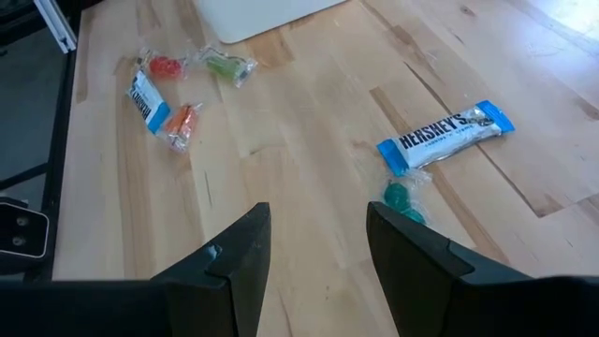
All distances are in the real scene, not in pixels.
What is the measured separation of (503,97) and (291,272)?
214 millimetres

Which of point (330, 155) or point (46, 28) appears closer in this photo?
point (330, 155)

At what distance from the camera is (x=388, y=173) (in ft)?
0.762

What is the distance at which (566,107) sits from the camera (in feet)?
0.737

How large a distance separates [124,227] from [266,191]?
131 millimetres

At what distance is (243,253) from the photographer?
68 millimetres

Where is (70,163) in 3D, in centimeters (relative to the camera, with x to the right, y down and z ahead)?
(-24.4, -0.3, 32.3)

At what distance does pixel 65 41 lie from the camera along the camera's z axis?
445 millimetres

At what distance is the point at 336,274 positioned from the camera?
20.5 cm

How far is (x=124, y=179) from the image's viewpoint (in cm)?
29.4

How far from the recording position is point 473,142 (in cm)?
22.2

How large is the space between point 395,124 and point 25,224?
1.054ft

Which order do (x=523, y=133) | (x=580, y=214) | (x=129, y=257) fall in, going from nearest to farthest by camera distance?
1. (x=580, y=214)
2. (x=523, y=133)
3. (x=129, y=257)

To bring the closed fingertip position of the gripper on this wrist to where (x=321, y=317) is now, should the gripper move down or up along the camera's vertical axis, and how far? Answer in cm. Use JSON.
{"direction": "down", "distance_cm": 7.9}

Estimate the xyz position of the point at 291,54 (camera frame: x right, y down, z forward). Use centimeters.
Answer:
(-0.7, -11.9, 32.6)

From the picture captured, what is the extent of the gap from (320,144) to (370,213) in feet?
0.523

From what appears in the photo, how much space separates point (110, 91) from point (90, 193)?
14.3 cm

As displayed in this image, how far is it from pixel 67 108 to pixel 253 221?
0.407m

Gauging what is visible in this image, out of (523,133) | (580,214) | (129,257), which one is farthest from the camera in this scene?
(129,257)

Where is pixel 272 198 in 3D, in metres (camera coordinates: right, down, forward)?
(-0.020, 0.027, 0.245)

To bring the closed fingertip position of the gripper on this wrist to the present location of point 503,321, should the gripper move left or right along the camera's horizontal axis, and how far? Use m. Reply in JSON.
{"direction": "right", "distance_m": 0.023}

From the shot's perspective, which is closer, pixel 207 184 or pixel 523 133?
pixel 523 133

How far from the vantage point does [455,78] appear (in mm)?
261

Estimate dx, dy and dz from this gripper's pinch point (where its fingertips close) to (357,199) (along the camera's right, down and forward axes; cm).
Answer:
(3.4, 0.7, 11.9)

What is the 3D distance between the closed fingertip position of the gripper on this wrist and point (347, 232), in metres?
0.115

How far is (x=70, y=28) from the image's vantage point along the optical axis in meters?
0.452
